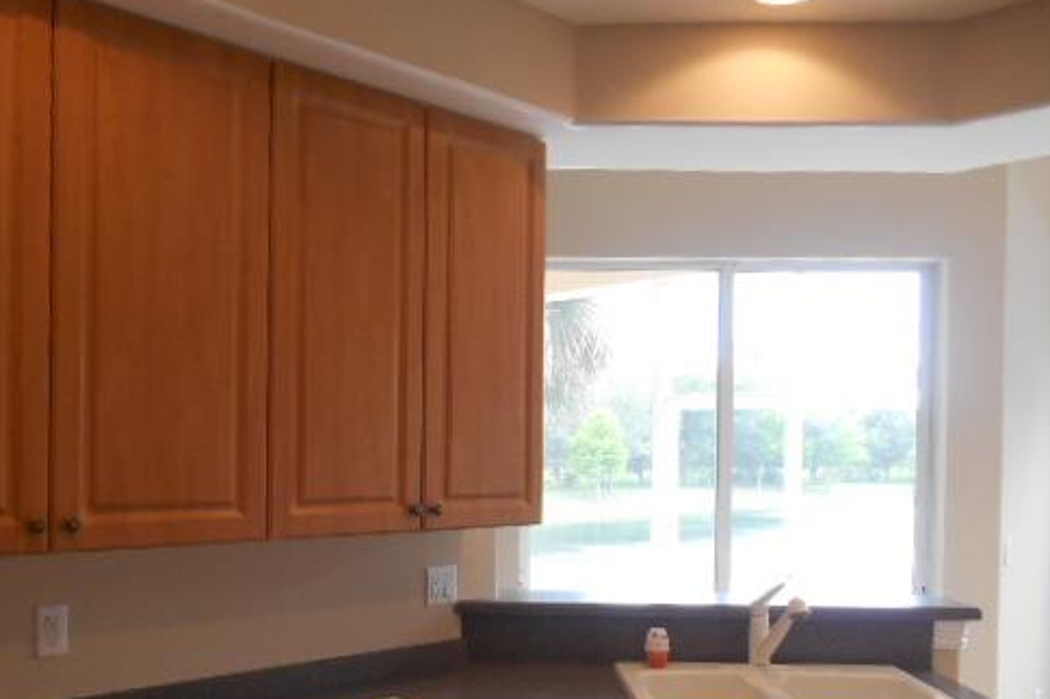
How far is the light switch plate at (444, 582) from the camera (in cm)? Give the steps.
Opposite edges: (441, 565), (441, 605)
True size: about 11.9 cm
Size in the image = 605 - 565 = 40 px
Focal length: about 1040 px
Distance from the camera = focal length * true size / size in the image = 1040 * 11.9 / 40 = 309.4 cm
